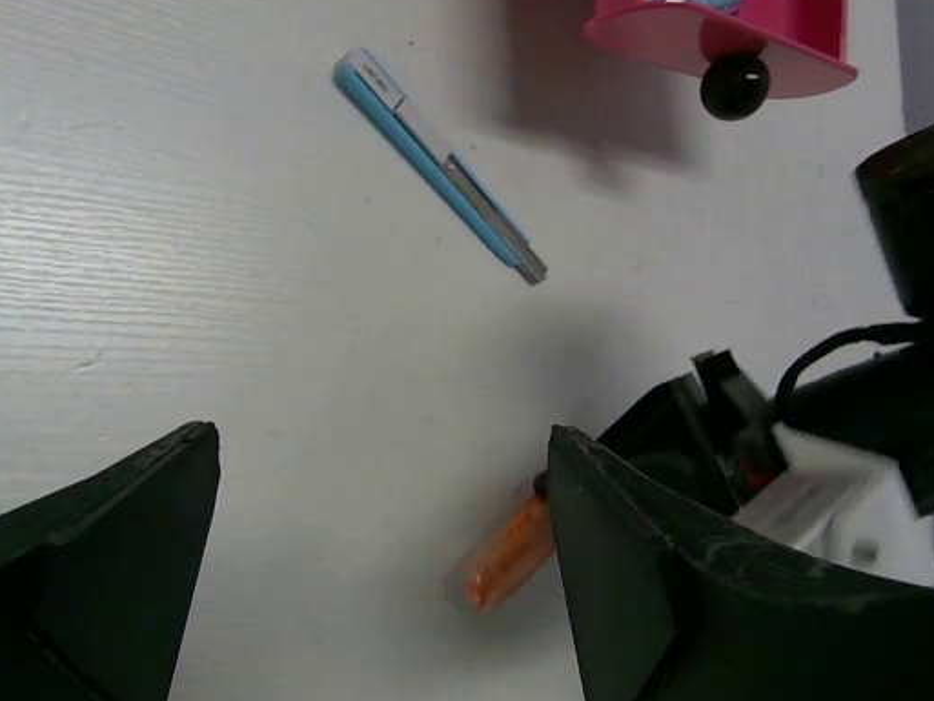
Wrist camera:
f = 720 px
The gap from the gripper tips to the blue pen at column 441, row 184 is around 206 mm.
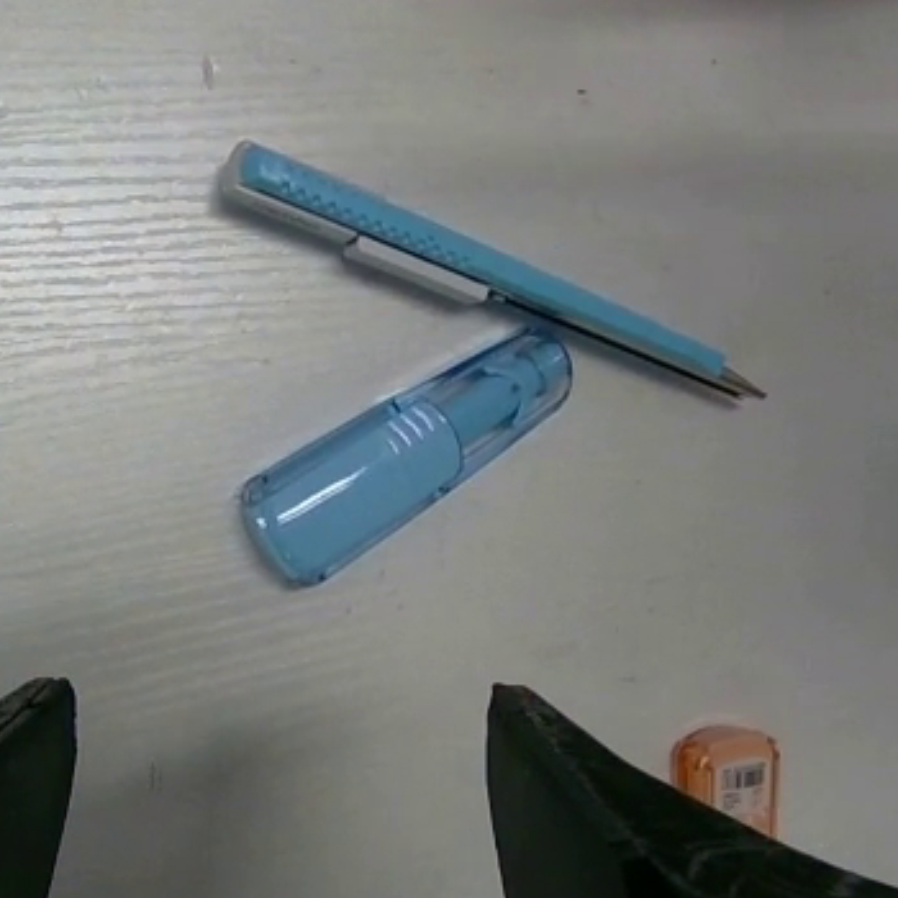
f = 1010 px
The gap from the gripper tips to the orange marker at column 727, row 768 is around 161 mm.
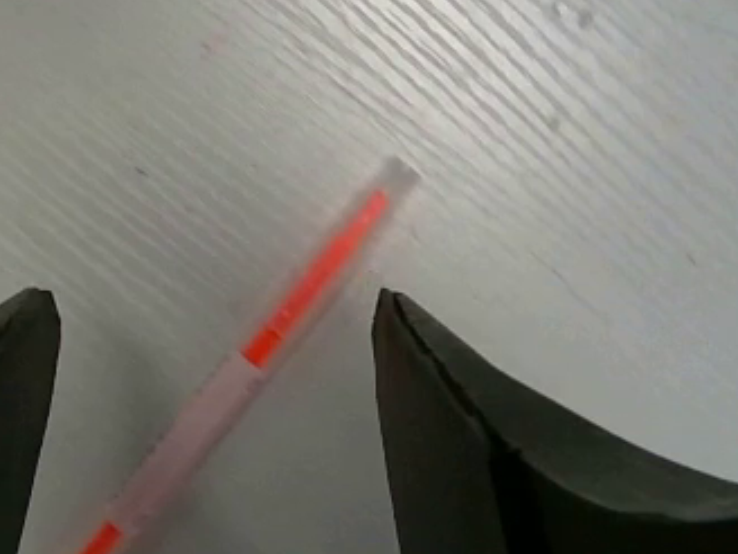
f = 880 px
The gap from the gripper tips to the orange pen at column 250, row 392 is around 54 mm.
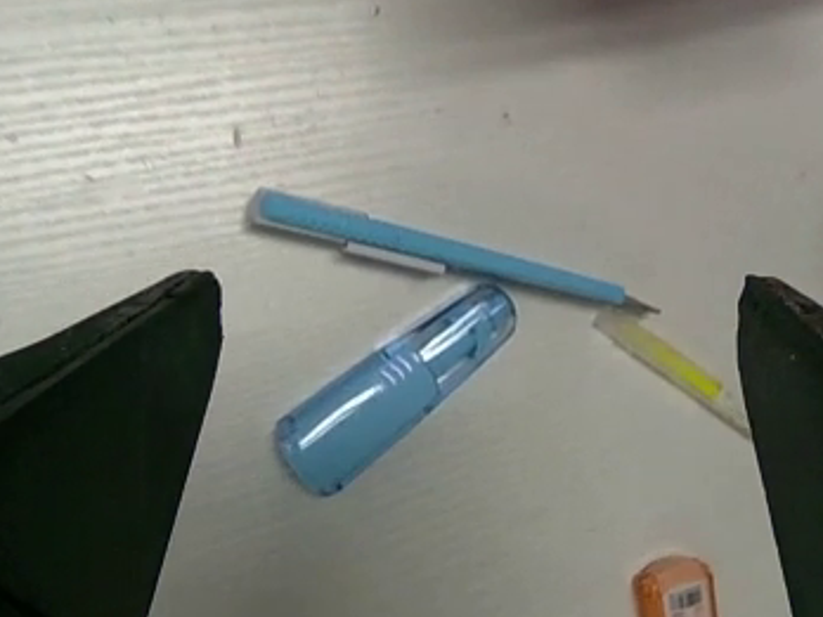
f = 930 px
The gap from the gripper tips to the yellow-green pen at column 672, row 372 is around 203 mm.
